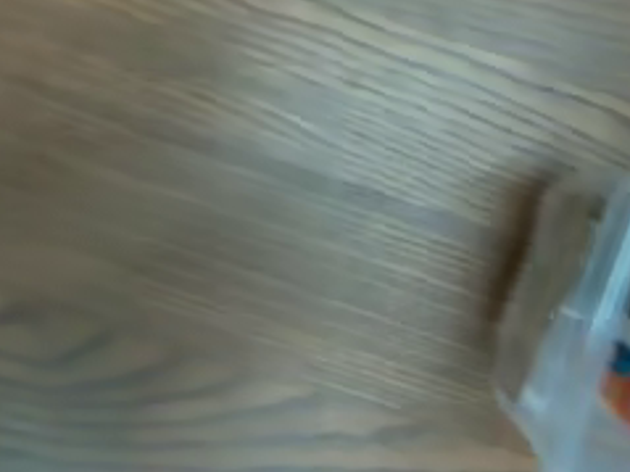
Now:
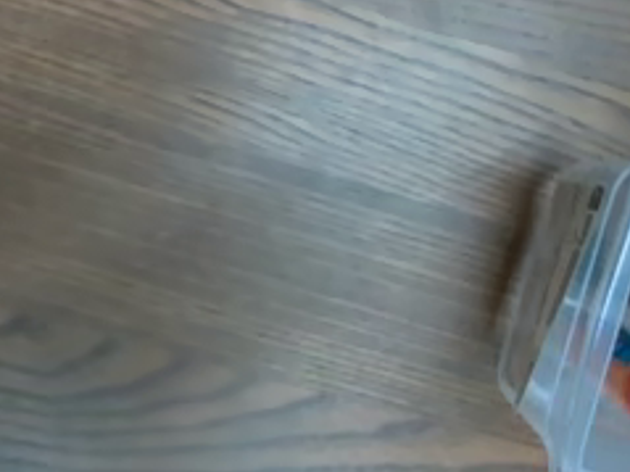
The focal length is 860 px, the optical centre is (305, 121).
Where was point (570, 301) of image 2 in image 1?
[567, 311]
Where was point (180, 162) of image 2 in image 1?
[184, 158]
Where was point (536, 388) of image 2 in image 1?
[530, 397]
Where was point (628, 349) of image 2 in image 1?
[624, 361]
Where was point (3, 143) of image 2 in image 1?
[9, 133]
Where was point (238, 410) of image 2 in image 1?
[233, 407]
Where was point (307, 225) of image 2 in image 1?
[308, 226]
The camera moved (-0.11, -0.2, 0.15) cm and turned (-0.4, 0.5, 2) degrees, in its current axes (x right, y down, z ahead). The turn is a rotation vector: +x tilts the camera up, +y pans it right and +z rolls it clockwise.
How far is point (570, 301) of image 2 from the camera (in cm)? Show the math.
Same point in image 1: (567, 311)
Lens distortion: small
With the camera's turn undone = (567, 311) rotated by (0.4, -0.5, -2) degrees = (565, 295)
Disparity in y = 295 - 301 = -6 px, too small to triangulate
Depth by eye ≈ 30.4 cm
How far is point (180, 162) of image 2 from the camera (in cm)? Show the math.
Same point in image 1: (184, 158)
Lens distortion: small
With the camera's turn undone = (184, 158) rotated by (0.4, -0.5, -2) degrees = (178, 156)
Disparity in y = 156 - 162 = -6 px, too small to triangulate
Depth by eye ≈ 36.2 cm
